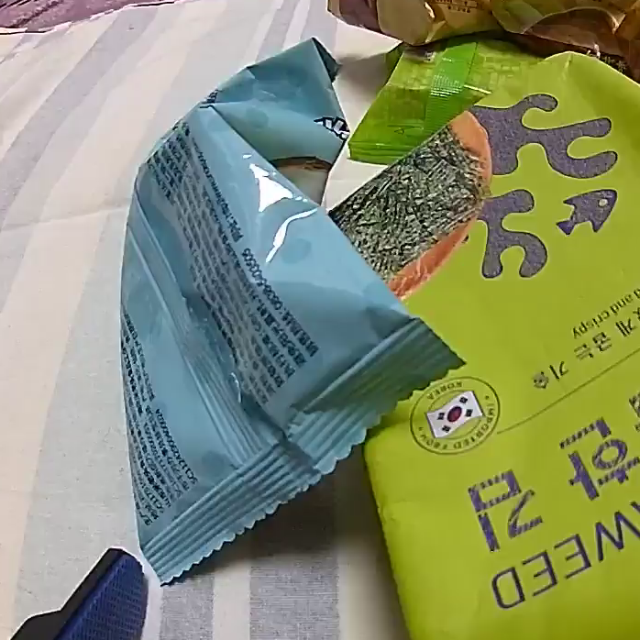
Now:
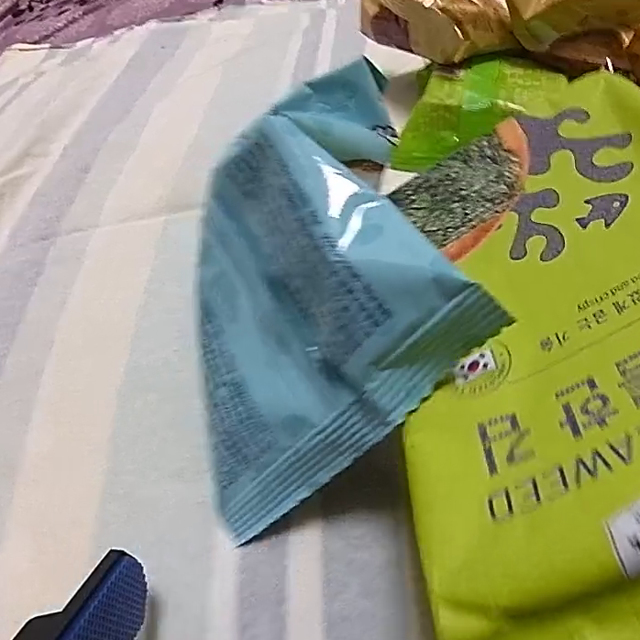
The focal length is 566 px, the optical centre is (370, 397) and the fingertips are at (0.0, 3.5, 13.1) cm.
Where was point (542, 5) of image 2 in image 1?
out of view
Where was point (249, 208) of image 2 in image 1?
[171, 213]
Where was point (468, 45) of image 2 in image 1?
[441, 25]
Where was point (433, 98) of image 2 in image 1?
[399, 83]
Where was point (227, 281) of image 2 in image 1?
[148, 295]
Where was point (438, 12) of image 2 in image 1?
out of view
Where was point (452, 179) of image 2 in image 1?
[404, 187]
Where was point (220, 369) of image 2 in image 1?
[142, 393]
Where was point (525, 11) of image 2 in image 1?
out of view
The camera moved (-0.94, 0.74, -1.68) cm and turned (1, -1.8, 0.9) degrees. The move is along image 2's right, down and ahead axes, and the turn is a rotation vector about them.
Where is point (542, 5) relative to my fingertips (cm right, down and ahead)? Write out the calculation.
Same point in image 1: out of view, so can't triangulate
Depth ≈ 17.7 cm
Right of the camera ≈ 6.8 cm
Down from the camera ≈ -15.5 cm
Offset = (right, down, depth) − fingertips = (6.8, -15.5, 17.7) − (0.0, 3.5, 13.1) = (6.8, -19.0, 4.6) cm
Between the fingers? no
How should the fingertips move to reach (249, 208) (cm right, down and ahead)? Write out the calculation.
Same point in image 1: (171, 213)
Lens distortion: too large to triangulate
Depth ≈ 13.7 cm
Right of the camera ≈ -3.1 cm
Down from the camera ≈ -4.8 cm
Offset = (right, down, depth) − fingertips = (-3.1, -4.8, 13.7) − (0.0, 3.5, 13.1) = (-3.1, -8.3, 0.6) cm
Between the fingers? no
